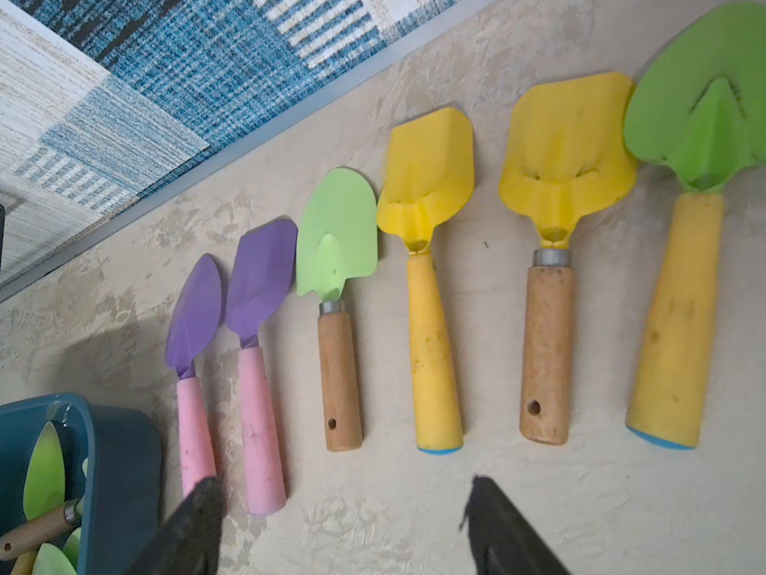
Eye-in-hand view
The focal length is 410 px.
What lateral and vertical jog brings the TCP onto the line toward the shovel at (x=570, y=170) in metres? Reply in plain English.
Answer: The horizontal and vertical correction to target the shovel at (x=570, y=170) is 0.112 metres to the right and 0.038 metres up.
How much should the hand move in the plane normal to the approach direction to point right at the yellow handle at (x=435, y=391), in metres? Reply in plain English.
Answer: The alignment correction needed for the yellow handle at (x=435, y=391) in the gripper frame is 0.047 metres to the right and 0.064 metres down.
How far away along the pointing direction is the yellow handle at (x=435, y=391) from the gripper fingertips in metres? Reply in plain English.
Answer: Only counting the approach direction, the yellow handle at (x=435, y=391) is forward of the fingertip plane by 0.109 metres.
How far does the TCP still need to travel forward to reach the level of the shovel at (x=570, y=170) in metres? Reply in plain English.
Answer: Ignoring sideways offset, the shovel at (x=570, y=170) is ahead of the fingertips along the tool axis by 0.148 metres.
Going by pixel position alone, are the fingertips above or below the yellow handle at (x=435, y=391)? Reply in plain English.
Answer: The fingertips appear below the yellow handle at (x=435, y=391) in the picture.
